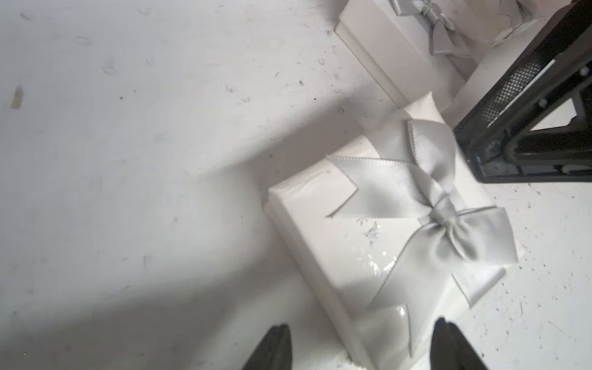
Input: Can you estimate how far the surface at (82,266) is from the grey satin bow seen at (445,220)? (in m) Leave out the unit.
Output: 0.120
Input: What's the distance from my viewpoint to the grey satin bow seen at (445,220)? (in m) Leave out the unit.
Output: 0.112
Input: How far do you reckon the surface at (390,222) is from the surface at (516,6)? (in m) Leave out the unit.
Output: 0.211
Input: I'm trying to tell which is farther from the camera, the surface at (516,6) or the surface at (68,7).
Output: surface at (516,6)
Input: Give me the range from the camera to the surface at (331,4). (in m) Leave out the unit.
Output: 0.196
